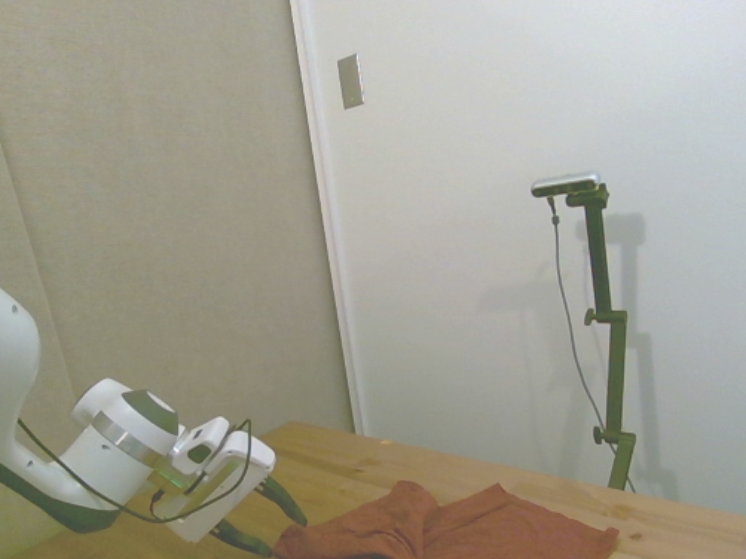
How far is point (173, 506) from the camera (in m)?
0.845
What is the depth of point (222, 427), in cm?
81.0
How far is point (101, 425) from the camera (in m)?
0.691
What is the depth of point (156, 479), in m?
0.796
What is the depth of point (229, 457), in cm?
80.6
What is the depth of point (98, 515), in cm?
68.1
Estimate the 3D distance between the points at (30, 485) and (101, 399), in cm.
15.0
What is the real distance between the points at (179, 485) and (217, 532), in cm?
11.9
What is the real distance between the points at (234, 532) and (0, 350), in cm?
46.1
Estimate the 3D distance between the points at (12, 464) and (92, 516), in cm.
12.0
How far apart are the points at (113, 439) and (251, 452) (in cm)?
18.3
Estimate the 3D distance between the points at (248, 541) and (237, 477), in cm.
12.4
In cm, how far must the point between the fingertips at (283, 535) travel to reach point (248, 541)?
5.2
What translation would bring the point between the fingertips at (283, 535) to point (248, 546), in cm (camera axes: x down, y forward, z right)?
1.5, -0.3, -5.1
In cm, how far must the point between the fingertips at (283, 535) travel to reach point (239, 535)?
6.4
